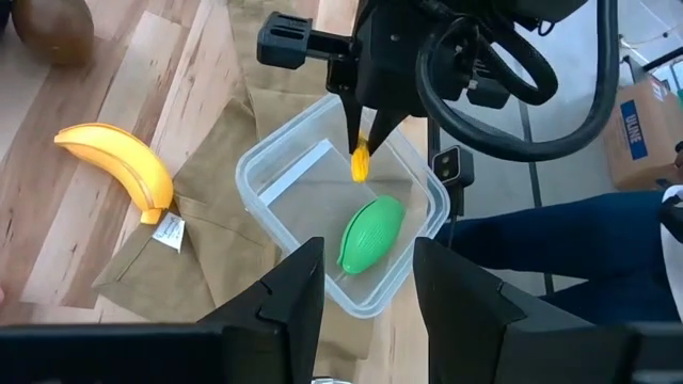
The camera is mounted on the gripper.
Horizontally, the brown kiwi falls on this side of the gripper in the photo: left
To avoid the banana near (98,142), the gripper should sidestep right.
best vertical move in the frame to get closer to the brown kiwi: up
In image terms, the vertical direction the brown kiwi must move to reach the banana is down.
